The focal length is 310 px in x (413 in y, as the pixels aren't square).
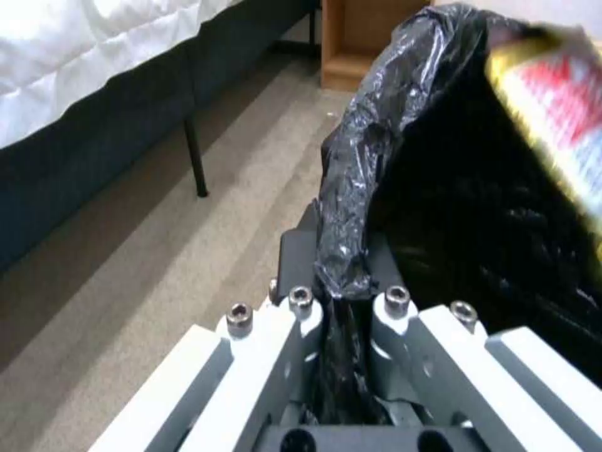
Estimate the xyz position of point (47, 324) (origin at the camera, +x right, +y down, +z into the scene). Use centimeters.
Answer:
(-48.5, 14.6, 58.1)

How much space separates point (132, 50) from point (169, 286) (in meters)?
0.345

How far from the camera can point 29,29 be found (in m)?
0.344

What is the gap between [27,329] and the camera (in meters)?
0.575

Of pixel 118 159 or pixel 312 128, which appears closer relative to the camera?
pixel 118 159

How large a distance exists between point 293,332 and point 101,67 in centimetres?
50.2

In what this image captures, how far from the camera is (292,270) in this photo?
10.5 cm

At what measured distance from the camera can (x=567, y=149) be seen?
0.118 m

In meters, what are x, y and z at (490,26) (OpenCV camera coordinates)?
(0.084, -0.065, 0.134)

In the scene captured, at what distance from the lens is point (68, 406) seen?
1.603ft

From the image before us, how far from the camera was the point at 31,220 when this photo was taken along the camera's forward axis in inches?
16.49

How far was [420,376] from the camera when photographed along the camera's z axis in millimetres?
78

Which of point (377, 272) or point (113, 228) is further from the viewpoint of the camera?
point (113, 228)

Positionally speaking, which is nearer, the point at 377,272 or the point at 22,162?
the point at 377,272

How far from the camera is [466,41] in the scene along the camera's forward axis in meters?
0.124

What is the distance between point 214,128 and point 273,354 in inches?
43.26

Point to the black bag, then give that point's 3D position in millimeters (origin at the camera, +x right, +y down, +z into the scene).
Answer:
(376, 138), at (27, -23, 109)

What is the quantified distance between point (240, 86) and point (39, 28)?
1.025 metres
